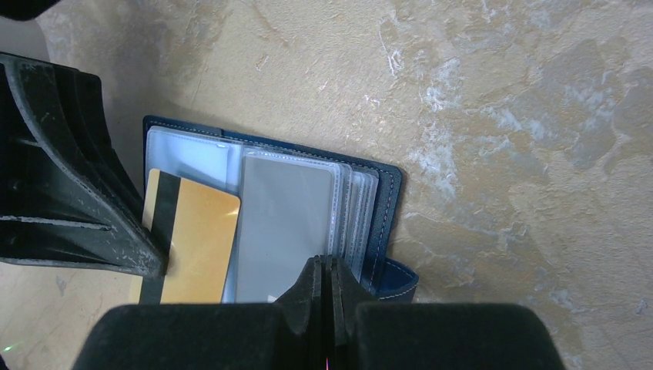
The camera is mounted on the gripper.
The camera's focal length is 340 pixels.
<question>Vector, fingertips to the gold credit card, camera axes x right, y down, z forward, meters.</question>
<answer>(-0.075, -0.014, 0.033)</answer>
